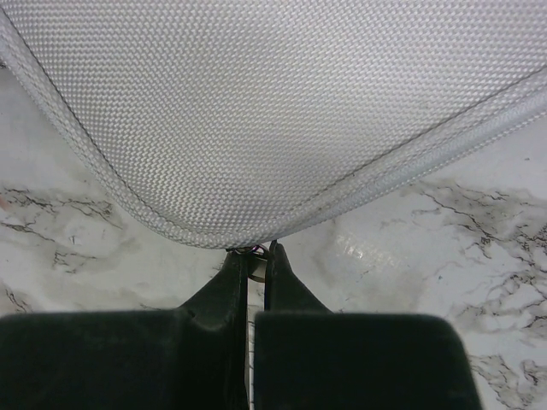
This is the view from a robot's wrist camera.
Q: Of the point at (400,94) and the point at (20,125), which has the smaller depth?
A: the point at (400,94)
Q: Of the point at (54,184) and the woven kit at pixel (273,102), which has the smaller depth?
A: the woven kit at pixel (273,102)
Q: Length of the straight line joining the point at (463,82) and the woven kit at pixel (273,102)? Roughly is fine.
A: 2 inches
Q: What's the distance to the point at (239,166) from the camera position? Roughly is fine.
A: 4 inches
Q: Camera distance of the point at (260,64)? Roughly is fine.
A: 4 inches
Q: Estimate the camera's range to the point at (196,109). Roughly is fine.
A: 4 inches
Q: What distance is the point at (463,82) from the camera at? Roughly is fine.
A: 4 inches
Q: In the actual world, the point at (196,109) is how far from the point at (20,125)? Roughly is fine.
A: 6 inches
